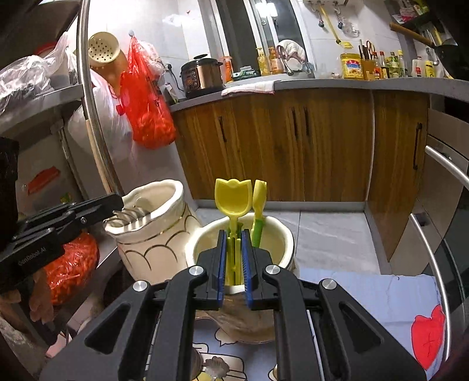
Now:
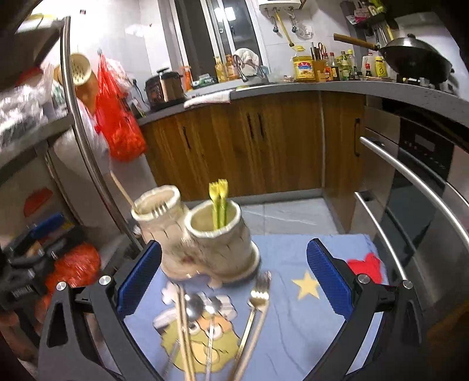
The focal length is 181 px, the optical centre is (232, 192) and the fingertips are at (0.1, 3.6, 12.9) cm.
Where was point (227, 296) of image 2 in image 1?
[241, 360]
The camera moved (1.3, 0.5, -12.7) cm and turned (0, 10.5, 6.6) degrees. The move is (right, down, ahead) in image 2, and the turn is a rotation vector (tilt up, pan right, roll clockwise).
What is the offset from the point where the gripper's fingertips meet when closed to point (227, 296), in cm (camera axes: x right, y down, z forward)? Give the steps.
Match in image 1: (241, 360)
Lens distortion: too large to triangulate
Estimated depth: about 25.5 cm
Right of the camera: about -0.8 cm
Down from the camera: about 16.6 cm
From the fingertips = (right, down, depth) - fingertips = (-0.8, 16.6, 25.5) - (0.1, 3.6, 12.9) = (-0.9, 13.0, 12.6) cm
Between the fingers? no
